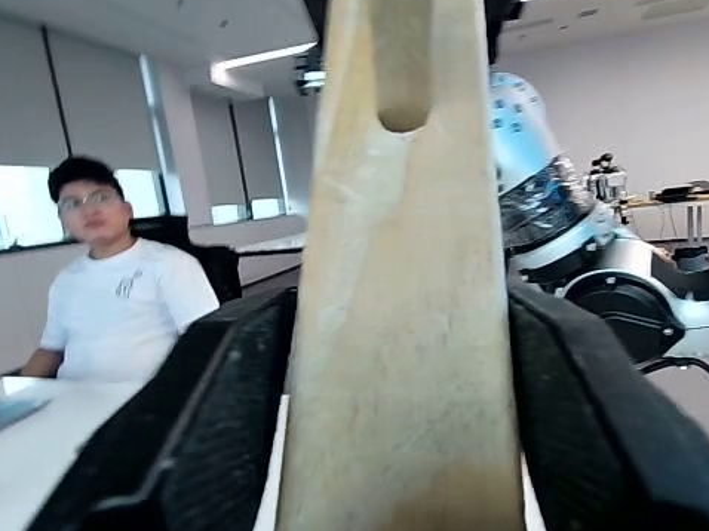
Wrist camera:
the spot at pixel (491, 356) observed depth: 7.5 centimetres
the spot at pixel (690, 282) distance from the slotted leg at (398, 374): 25.0 centimetres
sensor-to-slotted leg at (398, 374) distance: 7.6 centimetres
